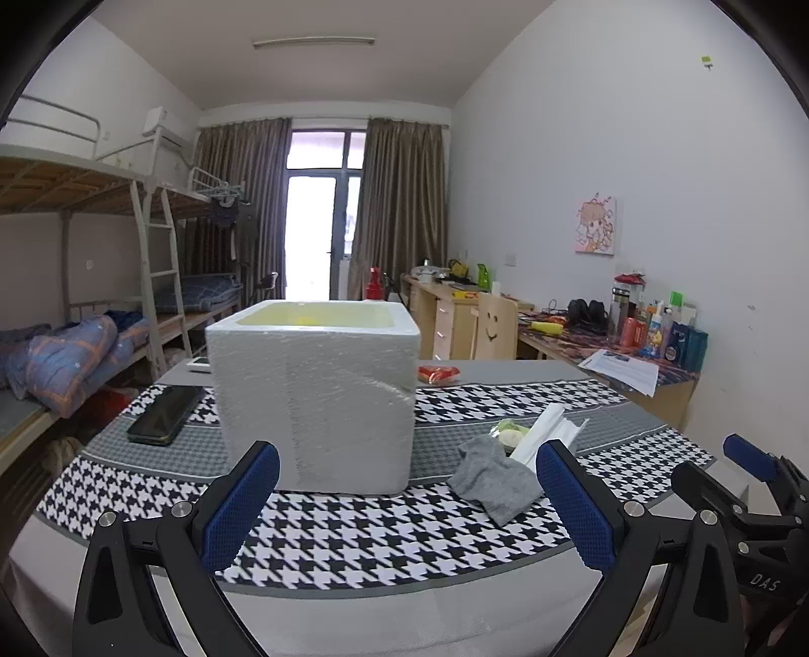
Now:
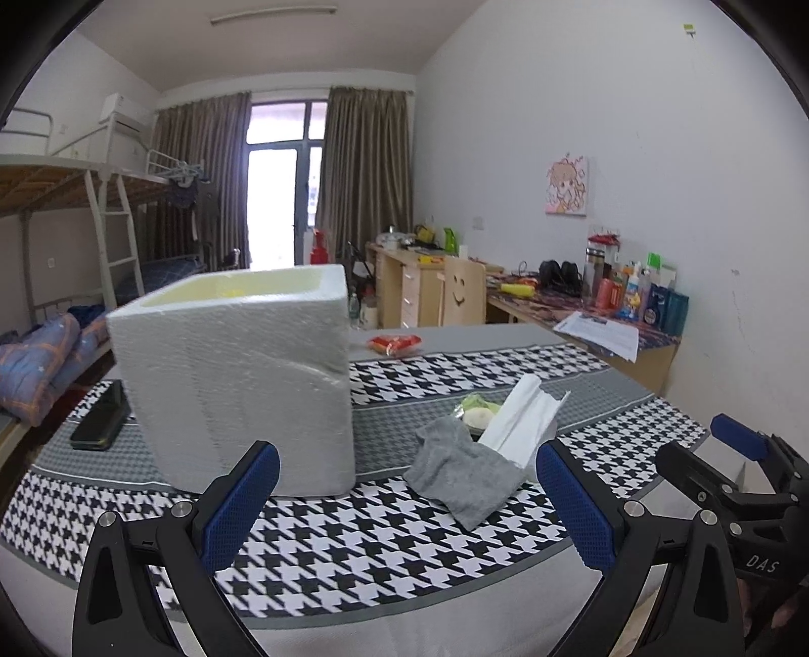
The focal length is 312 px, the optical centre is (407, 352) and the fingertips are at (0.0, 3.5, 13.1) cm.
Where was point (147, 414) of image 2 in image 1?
[233, 415]
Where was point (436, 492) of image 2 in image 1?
[474, 494]
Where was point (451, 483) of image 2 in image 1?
[487, 487]
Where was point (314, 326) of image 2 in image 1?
[396, 354]
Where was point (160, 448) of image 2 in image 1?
[238, 446]
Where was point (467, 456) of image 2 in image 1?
[501, 467]
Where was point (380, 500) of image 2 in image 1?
[428, 500]
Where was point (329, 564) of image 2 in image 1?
[385, 548]
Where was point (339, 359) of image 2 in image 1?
[411, 381]
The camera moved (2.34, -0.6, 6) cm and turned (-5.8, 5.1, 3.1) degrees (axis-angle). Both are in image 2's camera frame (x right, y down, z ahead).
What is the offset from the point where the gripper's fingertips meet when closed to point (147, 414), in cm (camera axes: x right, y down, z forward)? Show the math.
In image 1: (233, 415)
Lens distortion: too large to triangulate
Depth ~ 16.6 cm
Right of the camera ~ -19.1 cm
Down from the camera ~ 4.6 cm
From the fingertips = (right, down, depth) - fingertips = (-19.1, 4.6, 16.6) - (0.0, 3.5, 13.1) = (-19.1, 1.1, 3.5) cm
Between the fingers? no
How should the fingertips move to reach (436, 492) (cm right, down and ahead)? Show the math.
In image 1: (474, 494)
Lens distortion: too large to triangulate
Depth ~ 22.9 cm
Right of the camera ~ 2.3 cm
Down from the camera ~ 11.1 cm
From the fingertips = (right, down, depth) - fingertips = (2.3, 11.1, 22.9) - (0.0, 3.5, 13.1) = (2.3, 7.6, 9.8) cm
Between the fingers? no
